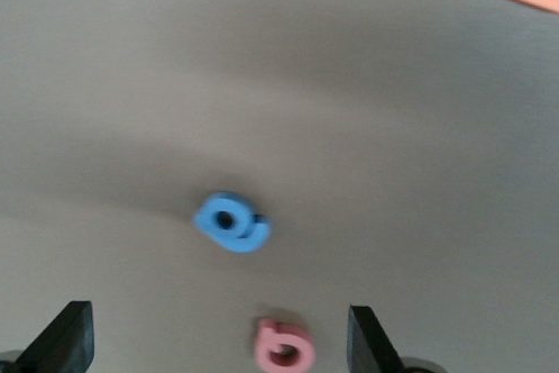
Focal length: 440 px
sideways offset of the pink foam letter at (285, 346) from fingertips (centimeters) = 3 to the right
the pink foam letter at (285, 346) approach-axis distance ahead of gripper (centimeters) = 8
